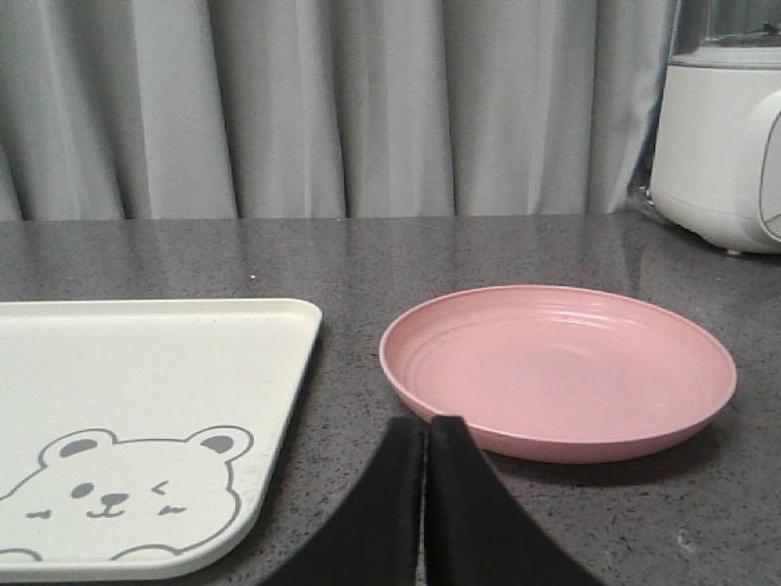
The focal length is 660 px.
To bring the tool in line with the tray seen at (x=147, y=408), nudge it left.
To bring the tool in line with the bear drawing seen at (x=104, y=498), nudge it left.
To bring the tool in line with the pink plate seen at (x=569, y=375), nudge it right.
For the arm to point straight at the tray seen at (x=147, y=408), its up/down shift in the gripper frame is 11.8 cm down.
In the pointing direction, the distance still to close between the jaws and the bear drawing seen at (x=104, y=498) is 14.7 cm.
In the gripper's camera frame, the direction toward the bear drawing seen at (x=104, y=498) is down.
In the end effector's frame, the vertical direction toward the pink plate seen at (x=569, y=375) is down.
